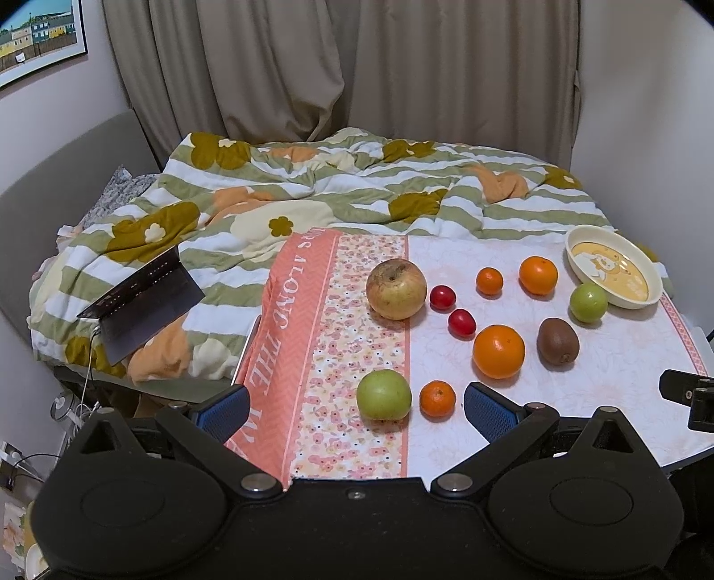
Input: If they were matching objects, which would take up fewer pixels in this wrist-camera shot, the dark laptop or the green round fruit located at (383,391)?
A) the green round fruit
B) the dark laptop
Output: B)
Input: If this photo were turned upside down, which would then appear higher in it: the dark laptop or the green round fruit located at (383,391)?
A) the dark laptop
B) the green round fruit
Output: B)
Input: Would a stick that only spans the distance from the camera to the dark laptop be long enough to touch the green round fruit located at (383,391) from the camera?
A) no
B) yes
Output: B)
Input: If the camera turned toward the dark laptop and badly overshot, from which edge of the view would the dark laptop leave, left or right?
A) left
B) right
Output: B)
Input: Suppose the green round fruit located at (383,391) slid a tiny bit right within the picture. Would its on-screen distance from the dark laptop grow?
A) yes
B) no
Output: A)
